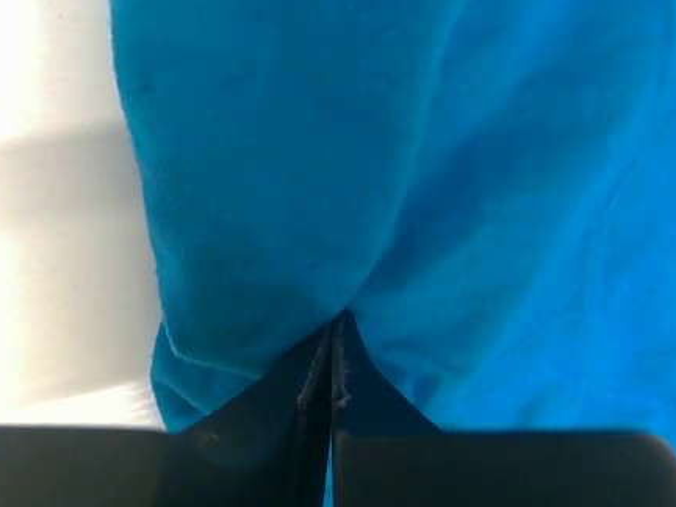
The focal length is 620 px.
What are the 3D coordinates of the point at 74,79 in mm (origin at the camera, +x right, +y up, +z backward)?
(-45, 30, -105)

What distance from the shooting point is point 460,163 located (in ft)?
0.43

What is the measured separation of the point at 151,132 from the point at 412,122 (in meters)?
0.05

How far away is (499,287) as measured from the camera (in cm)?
14.4

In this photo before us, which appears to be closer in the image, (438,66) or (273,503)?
(273,503)

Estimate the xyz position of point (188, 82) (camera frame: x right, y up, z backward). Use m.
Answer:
(-0.024, 0.028, -0.100)

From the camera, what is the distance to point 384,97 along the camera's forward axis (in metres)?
0.11

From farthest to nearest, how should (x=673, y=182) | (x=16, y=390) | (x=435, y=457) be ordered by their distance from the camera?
1. (x=673, y=182)
2. (x=16, y=390)
3. (x=435, y=457)

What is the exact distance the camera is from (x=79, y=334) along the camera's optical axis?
128 mm

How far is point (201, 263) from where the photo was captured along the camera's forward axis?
11.3 centimetres

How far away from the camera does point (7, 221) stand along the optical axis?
0.11 metres

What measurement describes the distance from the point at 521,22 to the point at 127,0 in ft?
0.24

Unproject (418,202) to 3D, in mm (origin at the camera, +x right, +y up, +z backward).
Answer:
(17, 11, -132)

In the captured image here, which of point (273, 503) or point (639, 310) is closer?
point (273, 503)

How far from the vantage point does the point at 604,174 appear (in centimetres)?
14.1

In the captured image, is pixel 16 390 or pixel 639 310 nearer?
pixel 16 390

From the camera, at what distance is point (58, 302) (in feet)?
0.41

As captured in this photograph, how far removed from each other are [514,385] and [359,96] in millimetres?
105

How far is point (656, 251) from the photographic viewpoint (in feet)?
0.56

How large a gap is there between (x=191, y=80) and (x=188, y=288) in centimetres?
3.8

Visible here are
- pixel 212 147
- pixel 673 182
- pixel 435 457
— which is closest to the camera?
pixel 435 457

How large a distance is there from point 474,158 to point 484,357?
0.172 feet

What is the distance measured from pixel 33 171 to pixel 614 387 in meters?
0.17
